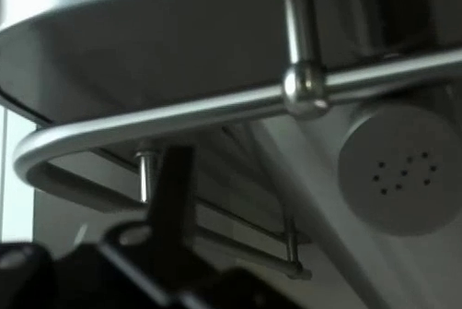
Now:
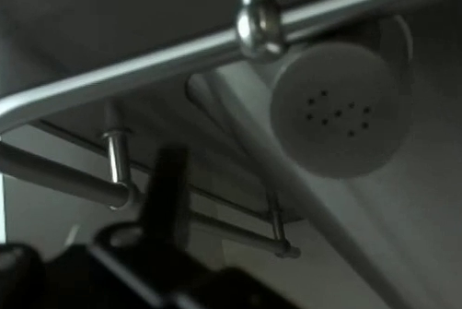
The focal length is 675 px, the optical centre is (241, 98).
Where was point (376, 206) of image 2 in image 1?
[397, 252]
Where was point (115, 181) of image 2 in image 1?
[144, 200]
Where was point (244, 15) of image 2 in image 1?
[291, 73]
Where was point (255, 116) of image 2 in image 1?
[285, 154]
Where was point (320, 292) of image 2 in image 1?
out of view
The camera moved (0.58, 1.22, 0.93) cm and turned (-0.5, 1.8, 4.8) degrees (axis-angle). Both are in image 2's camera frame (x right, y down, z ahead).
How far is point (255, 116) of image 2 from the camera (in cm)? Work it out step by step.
In image 1: (285, 154)
Lens distortion: small
Corrected for the turn = (285, 154) rotated by (0.5, -1.8, -4.8) degrees = (268, 145)
Disparity in y = 145 - 116 = 29 px
Pixels from centre = 145 - 98 = 47 px
Depth = (focal length * move down - pixels from centre * move ahead) / disparity = (675 * 1.22 - 47 * 0.93) / 29 = (823.5 - 43.71) / 29 = 779.79 / 29 = 26.9 cm
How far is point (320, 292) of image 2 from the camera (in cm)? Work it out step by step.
In image 1: out of view, so can't triangulate
Depth ~ 61.5 cm
